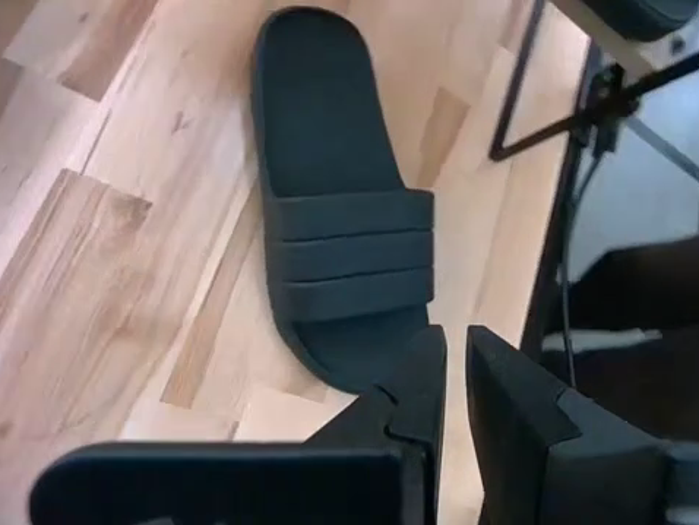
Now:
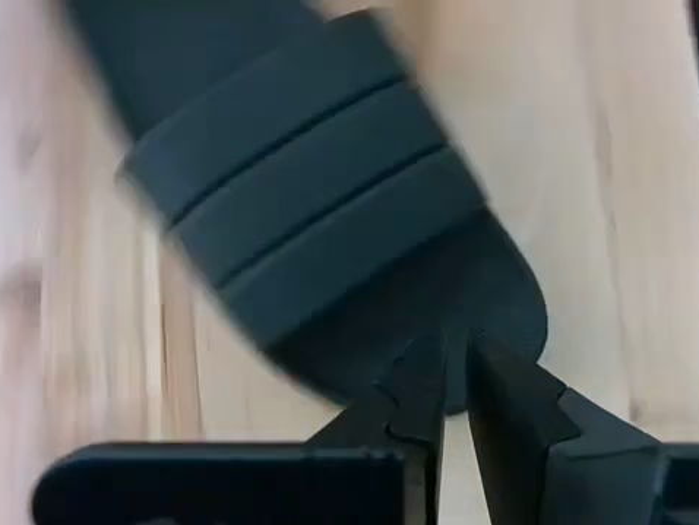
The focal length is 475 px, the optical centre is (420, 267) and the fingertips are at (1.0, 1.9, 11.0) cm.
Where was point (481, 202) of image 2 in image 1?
[430, 299]
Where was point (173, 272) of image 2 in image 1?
[236, 248]
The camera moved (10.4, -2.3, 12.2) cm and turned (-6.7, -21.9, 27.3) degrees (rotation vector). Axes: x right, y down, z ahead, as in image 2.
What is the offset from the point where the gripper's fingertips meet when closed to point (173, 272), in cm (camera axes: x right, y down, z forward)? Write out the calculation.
In image 1: (236, 248)
Lens distortion: small
Without the rotation = (236, 248) rotated by (6.7, 21.9, -27.3) degrees = (418, 237)
Shift in x = 418 − 173 = 245 px
Pixels from centre = 418 − 420 = -2 px
Depth = (focal length × move right − pixels from centre × move ahead) ÷ shift = (475 × 10.4 − (-2) × 12.2) ÷ 245 = (4940 − (-24.4)) ÷ 245 = 4964.4 ÷ 245 = 20.3 cm
Right of the camera = (x − centre x) × depth ÷ focal length = (173 − 420) × 20.3 ÷ 475 = -10.6 cm
Down from the camera = (y − centre y) × depth ÷ focal length = (272 − 267) × 20.3 ÷ 475 = 0.2 cm
From the fingertips = (right, down, depth) − fingertips = (-10.6, 0.2, 20.3) − (1.0, 1.9, 11.0) = (-11.6, -1.7, 9.3) cm
Is that point where the fingertips would close? no
